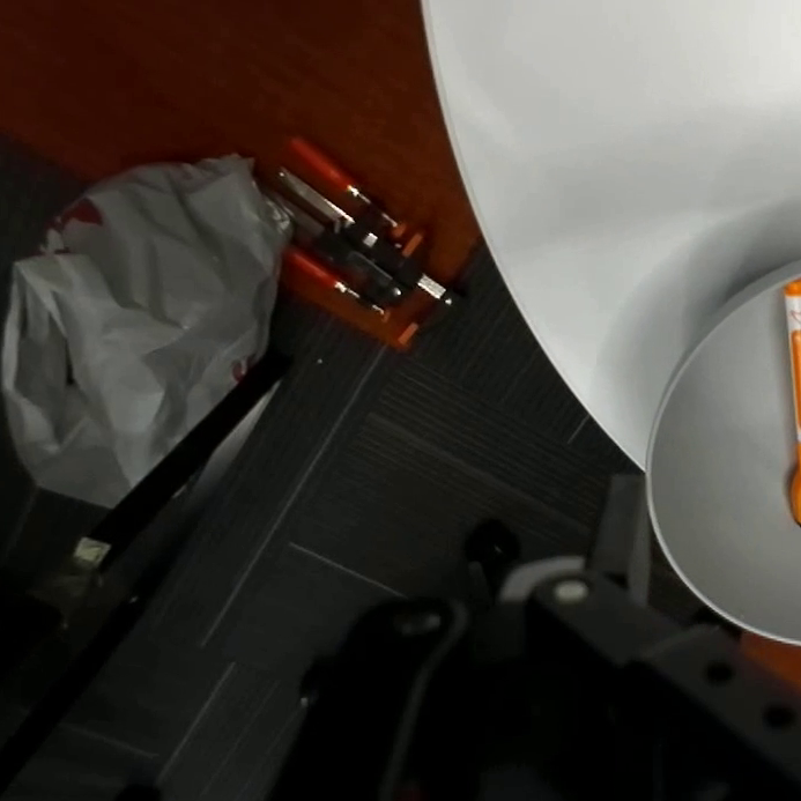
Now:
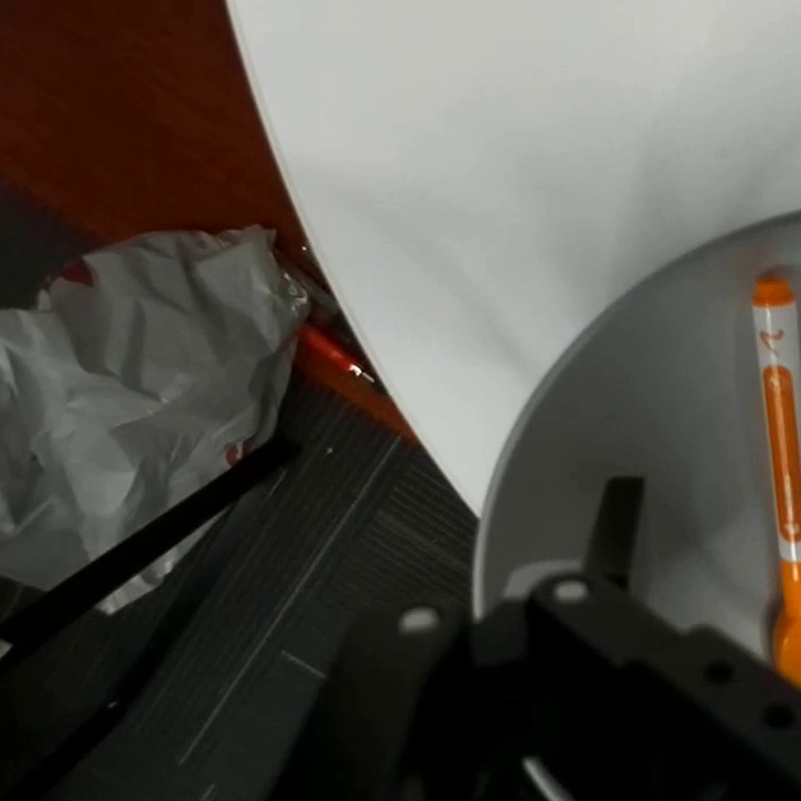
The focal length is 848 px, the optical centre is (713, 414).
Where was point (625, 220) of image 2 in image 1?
[703, 236]
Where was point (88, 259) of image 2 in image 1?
[92, 199]
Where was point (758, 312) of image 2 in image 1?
[789, 300]
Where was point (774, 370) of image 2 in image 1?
[799, 332]
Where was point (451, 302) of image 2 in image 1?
[592, 291]
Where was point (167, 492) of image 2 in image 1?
[184, 408]
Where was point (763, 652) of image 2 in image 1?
[790, 497]
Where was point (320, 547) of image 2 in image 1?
[318, 449]
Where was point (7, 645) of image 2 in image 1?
[107, 545]
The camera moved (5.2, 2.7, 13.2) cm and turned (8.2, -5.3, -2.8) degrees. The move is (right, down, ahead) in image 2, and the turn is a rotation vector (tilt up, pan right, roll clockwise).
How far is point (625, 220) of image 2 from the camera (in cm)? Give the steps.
In image 1: (703, 236)
Lens distortion: small
With the camera's turn undone = (703, 236) rotated by (-8.2, 5.3, 2.8) degrees = (787, 361)
Shift in x = 787 - 625 = 162 px
Pixels from centre = 787 - 713 = 74 px
Depth = (focal length * move right - pixels from centre * move ahead) / shift = (848 * 5.2 - 74 * 13.2) / 162 = (4409.6 - 976.8) / 162 = 3432.8 / 162 = 21.2 cm
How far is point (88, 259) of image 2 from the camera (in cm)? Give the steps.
In image 1: (92, 199)
Lens distortion: small
With the camera's turn undone = (92, 199) rotated by (-8.2, 5.3, 2.8) degrees = (227, 308)
Shift in x = 227 - 88 = 139 px
Pixels from centre = 227 - 713 = -486 px
Depth = (focal length * move right - pixels from centre * move ahead) / shift = (848 * 5.2 - (-486) * 13.2) / 139 = (4409.6 - (-6415.2)) / 139 = 10824.8 / 139 = 77.9 cm
